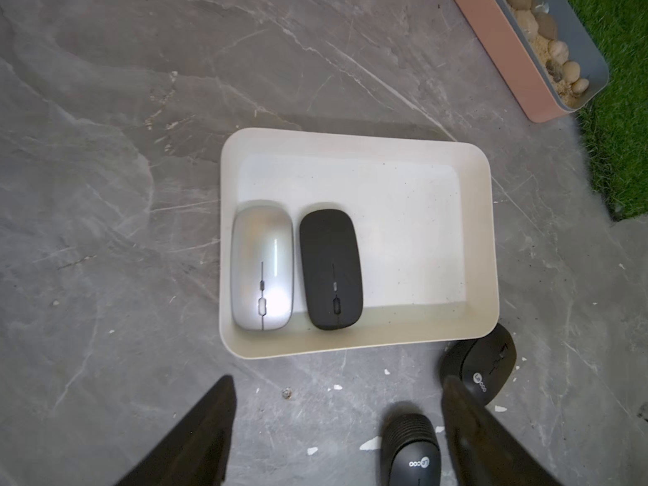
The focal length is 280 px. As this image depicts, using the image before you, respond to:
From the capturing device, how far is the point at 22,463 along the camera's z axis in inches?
9.46

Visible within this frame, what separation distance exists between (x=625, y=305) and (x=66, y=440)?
637 mm

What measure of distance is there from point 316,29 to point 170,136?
0.19 meters

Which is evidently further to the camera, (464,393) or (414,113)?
(414,113)

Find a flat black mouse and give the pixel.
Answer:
(330, 269)

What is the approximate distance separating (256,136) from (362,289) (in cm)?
16.8

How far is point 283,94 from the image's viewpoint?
29.2cm

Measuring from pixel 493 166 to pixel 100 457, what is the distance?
1.591 feet

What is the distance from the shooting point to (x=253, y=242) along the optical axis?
0.26 metres

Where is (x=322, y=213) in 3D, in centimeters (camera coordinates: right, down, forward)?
(-0.1, -2.8, 27.7)

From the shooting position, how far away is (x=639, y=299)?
36.7 cm

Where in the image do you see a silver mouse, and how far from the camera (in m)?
[262,265], 0.255 m

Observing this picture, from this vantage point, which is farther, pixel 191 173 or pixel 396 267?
pixel 396 267

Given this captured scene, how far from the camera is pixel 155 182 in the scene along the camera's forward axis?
10.50 inches

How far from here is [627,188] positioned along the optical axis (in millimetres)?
355

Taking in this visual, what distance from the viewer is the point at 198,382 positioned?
10.47 inches

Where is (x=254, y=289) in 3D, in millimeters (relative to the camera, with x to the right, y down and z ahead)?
(-62, 39, 253)

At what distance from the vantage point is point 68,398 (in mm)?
248

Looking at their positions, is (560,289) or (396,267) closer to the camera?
(396,267)
